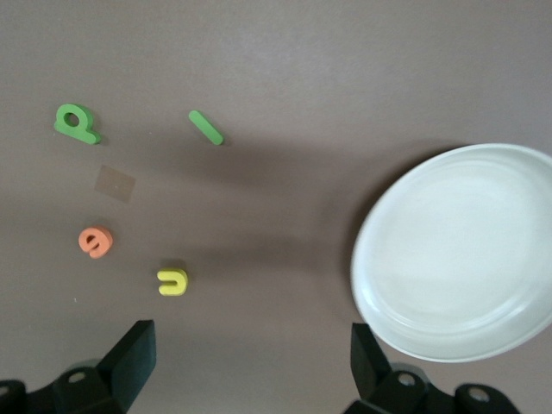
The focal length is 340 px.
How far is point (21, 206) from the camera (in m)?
0.282
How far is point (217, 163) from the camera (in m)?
0.274
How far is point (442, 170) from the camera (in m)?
0.272
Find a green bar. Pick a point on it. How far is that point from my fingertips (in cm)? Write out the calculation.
Where the fingertips would meet: pixel (256, 329), depth ≈ 16.4 cm
Green bar: pixel (200, 121), depth ≈ 25.7 cm
Forward = object depth - fingertip depth = 25.7 - 16.4 = 9.3 cm
Right of the fingertips ≈ -4.9 cm
Down from the fingertips ≈ -12.7 cm
Total distance = √(forward² + right² + down²) = √(9.3² + (-4.9)² + (-12.7)²) = 16.5 cm
